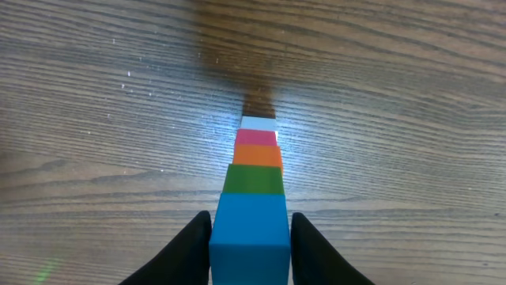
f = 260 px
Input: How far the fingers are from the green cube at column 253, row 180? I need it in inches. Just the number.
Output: 0.7
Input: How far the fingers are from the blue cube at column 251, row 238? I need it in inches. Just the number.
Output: 0.9
